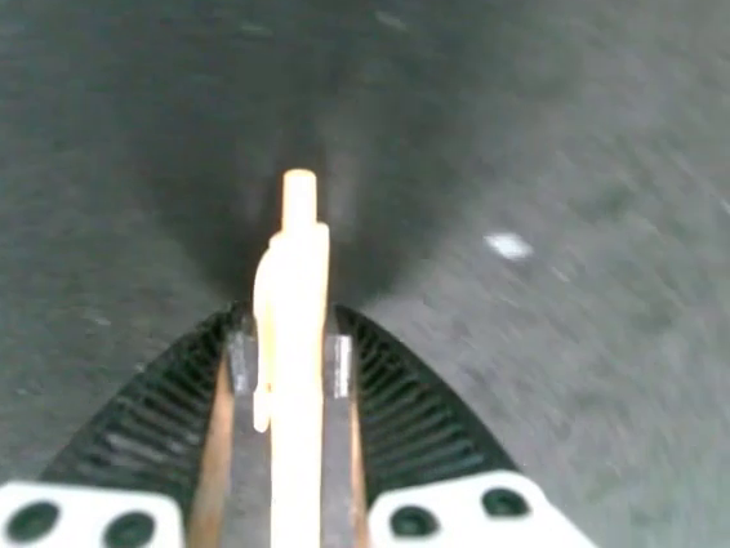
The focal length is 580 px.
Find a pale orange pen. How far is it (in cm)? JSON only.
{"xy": [294, 303], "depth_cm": 12.6}
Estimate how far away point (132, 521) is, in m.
0.076
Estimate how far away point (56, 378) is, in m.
0.154
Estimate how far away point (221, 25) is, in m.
0.123
